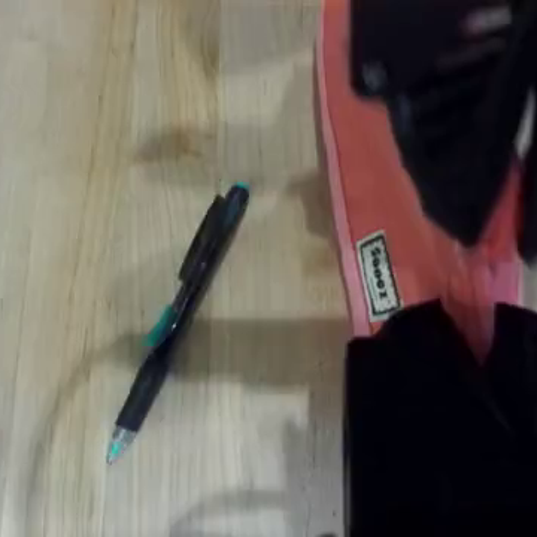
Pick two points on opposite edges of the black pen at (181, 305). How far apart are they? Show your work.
Real span: about 14.5 cm
Edges: (108, 461), (238, 184)
Apparent span = sqrt((238 - 108)^2 + (461 - 184)^2) = 306 px
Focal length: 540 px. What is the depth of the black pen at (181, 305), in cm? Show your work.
Depth = focal length * real span / apparent span = 540 * 14.5 / 306 = 25.6 cm
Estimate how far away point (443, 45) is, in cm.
11.7
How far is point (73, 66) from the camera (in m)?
0.294
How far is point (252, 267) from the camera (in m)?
0.275
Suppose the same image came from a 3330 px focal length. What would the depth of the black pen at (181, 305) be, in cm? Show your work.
Depth = focal length * real span / apparent span = 3330 * 14.5 / 306 = 157.8 cm
